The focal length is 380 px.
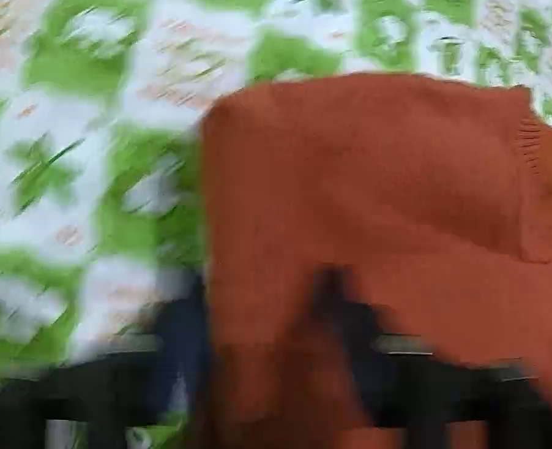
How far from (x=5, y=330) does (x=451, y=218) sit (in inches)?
6.23

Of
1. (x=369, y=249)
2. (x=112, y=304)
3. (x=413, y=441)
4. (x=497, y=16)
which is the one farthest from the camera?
(x=497, y=16)

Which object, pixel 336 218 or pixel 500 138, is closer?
pixel 336 218

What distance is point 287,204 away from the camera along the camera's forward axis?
0.353 ft

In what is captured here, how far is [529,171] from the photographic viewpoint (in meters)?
0.155

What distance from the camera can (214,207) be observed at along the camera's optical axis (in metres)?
0.100

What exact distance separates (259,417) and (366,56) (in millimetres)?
132

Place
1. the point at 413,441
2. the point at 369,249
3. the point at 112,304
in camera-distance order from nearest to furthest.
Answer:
the point at 413,441, the point at 112,304, the point at 369,249

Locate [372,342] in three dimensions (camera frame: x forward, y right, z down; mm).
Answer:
(83, 22, 28)

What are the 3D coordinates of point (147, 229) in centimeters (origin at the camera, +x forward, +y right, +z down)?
(10.6, -3.7, 0.2)

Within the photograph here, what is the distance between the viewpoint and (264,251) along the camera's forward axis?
0.332ft

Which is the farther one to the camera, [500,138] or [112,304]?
[500,138]

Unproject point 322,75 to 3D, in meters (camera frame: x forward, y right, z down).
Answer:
(0.128, 0.017, -0.053)

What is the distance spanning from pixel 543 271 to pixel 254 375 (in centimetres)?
17.6

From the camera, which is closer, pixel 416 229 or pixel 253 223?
pixel 253 223

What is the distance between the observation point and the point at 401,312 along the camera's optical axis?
13.0cm

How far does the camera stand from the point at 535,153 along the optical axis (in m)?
0.157

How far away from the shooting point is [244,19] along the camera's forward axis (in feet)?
0.386

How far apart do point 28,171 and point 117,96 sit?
3.6 cm

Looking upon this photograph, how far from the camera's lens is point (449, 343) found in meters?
0.138

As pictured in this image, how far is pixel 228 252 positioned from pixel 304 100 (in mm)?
53

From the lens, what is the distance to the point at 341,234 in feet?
0.391

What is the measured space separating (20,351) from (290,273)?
0.083 metres
